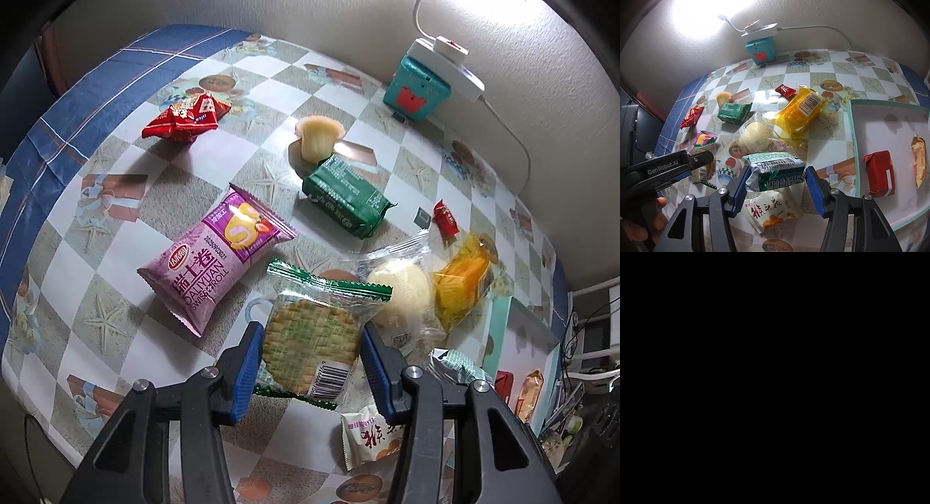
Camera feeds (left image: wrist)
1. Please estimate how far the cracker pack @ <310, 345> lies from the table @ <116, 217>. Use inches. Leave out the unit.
7.8
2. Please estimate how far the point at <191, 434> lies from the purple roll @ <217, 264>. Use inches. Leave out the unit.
4.4
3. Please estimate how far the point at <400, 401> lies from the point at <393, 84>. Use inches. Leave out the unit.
14.6
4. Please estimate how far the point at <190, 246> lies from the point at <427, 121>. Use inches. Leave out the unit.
15.5
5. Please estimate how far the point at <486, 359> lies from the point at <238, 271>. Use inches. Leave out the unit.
11.6
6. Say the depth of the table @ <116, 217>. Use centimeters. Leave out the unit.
15.9
